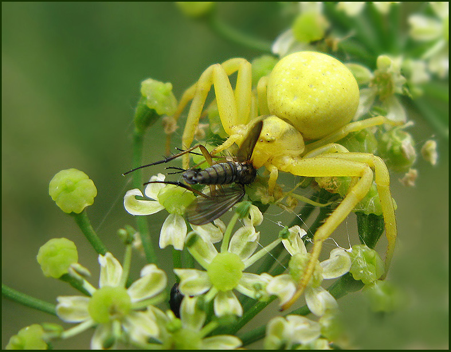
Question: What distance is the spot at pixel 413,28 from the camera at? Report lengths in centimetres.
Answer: 5.4 centimetres

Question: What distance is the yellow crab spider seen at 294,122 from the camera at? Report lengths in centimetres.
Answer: 4.7 centimetres

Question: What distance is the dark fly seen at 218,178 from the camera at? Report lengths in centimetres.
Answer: 4.1 centimetres

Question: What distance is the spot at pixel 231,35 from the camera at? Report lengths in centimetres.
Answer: 6.1 centimetres

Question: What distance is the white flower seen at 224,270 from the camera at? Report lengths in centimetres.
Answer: 3.9 centimetres

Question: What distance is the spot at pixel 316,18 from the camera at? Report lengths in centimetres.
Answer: 5.5 centimetres

